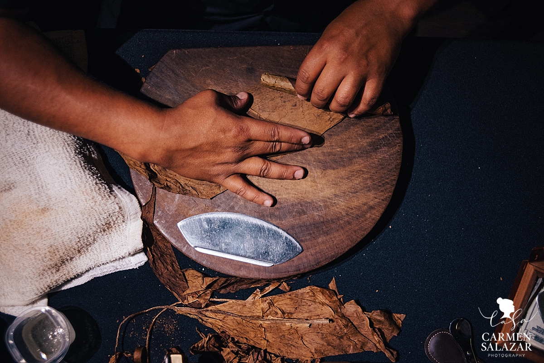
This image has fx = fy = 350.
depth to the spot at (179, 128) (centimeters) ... 39.5
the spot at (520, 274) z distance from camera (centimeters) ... 53.2
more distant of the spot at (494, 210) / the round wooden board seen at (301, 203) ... spot at (494, 210)
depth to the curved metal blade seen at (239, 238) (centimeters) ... 43.7
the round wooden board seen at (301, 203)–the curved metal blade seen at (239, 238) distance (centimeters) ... 8.8
